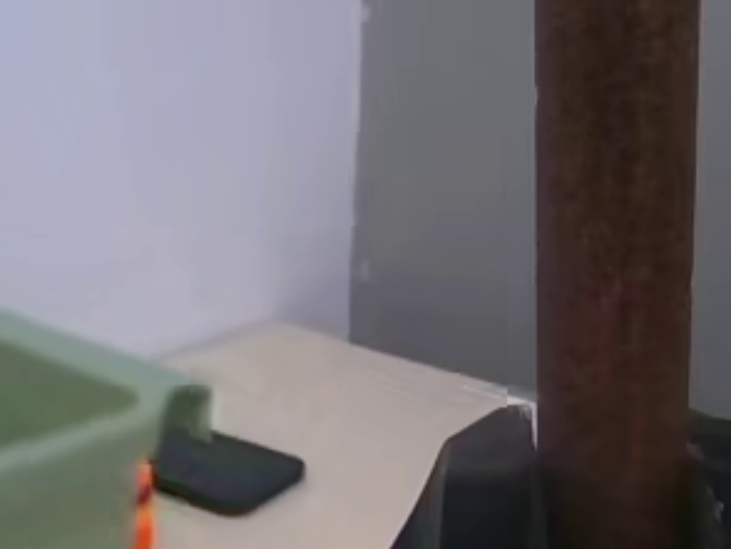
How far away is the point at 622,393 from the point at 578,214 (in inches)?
0.55

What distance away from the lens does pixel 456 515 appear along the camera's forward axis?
0.073m

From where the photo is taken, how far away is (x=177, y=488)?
56.1 cm

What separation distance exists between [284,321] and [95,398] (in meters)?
0.557

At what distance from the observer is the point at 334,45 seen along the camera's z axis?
89.4 cm

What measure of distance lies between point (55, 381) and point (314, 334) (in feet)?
1.691

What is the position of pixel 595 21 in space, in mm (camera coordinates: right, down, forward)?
(17, -18, 70)

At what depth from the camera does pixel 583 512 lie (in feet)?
0.245

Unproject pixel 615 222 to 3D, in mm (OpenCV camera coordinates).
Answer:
(18, -4, 70)

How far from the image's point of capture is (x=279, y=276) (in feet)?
2.926

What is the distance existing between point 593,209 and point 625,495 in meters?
0.022

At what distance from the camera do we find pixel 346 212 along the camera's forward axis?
951mm

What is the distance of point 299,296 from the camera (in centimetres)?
91.8

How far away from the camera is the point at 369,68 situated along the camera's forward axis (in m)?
0.906

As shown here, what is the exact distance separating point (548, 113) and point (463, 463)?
0.029m

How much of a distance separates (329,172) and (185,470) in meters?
0.409

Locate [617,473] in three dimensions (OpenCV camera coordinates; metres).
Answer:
(0.019, 0.015, 0.073)

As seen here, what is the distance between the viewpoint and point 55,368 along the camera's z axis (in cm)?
34.0
